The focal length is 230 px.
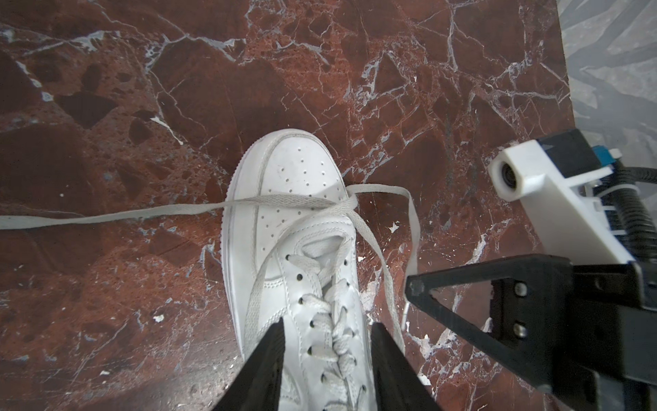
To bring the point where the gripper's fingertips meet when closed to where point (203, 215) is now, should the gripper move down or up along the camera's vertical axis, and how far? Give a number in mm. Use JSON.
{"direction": "up", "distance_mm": 43}

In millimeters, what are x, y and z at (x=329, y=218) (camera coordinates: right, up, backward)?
(2, -8, -153)

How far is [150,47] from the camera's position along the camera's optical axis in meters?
0.178

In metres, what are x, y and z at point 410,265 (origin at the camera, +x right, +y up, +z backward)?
(0.090, -0.063, -0.252)

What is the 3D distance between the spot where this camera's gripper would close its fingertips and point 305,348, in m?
0.048

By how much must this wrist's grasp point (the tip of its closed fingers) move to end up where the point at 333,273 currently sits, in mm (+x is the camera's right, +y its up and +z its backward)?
(4, 11, -46)

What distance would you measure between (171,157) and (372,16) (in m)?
0.245

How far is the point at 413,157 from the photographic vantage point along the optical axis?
0.870 feet

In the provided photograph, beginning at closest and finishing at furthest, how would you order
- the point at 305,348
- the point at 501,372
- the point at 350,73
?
the point at 305,348
the point at 350,73
the point at 501,372

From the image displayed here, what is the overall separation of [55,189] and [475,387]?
440 millimetres

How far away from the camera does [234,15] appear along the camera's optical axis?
0.202 metres

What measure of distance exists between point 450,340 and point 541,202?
0.190 metres

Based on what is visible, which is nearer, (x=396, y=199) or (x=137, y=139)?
(x=137, y=139)

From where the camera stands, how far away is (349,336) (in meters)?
0.131

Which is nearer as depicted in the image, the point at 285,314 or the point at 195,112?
the point at 285,314

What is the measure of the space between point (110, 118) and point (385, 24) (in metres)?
0.276

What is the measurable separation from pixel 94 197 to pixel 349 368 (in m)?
0.198

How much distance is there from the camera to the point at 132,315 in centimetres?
16.5

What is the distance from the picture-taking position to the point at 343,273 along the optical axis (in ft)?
0.475

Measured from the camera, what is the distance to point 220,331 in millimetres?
184

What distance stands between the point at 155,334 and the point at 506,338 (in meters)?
0.237

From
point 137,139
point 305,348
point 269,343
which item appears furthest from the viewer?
point 137,139

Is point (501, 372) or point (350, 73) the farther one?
point (501, 372)

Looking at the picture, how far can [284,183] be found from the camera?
6.11 inches

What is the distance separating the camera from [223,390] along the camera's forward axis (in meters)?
0.183

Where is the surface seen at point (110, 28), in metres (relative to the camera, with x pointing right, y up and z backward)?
(-0.160, 0.120, -0.169)

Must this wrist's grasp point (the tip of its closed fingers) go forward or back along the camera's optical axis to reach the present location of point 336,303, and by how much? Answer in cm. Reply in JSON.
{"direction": "forward", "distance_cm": 4.0}
